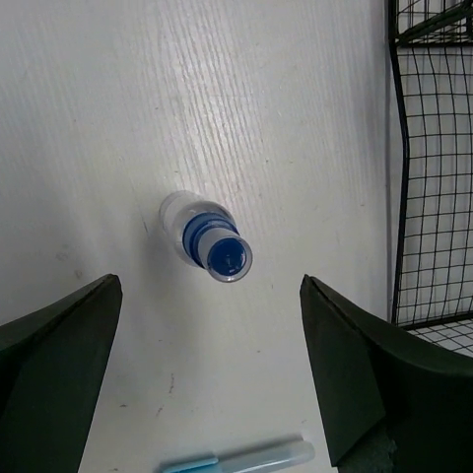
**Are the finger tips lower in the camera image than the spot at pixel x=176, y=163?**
Yes.

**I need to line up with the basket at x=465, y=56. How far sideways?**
0.180 metres right.

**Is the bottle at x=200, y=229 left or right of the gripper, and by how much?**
0.004 metres left.

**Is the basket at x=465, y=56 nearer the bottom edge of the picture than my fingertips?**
No.

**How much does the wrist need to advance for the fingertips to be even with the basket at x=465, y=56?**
0.202 metres.

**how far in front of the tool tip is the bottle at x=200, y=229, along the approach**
0.020 metres.

